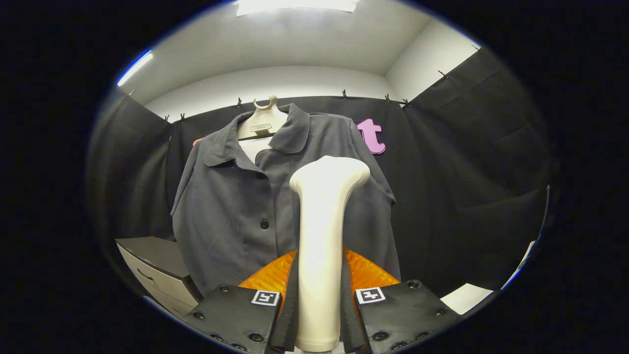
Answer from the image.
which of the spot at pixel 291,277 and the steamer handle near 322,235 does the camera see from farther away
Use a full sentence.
Looking at the spot at pixel 291,277 and the steamer handle near 322,235, the one further back is the steamer handle near 322,235.

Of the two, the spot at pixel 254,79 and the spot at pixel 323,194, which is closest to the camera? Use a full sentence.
Of the spot at pixel 323,194 and the spot at pixel 254,79, the one nearer the lens is the spot at pixel 323,194.

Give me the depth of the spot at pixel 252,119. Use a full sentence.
Along the camera's viewing axis, the spot at pixel 252,119 is 34.3 cm out.

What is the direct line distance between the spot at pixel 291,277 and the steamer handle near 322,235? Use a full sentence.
The straight-line distance between the spot at pixel 291,277 and the steamer handle near 322,235 is 4.3 cm.

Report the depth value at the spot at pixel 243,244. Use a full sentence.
Judging by eye, the spot at pixel 243,244 is 24.5 cm from the camera.

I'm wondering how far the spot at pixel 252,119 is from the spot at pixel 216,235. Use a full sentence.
The direct distance between the spot at pixel 216,235 and the spot at pixel 252,119 works out to 30.9 cm.

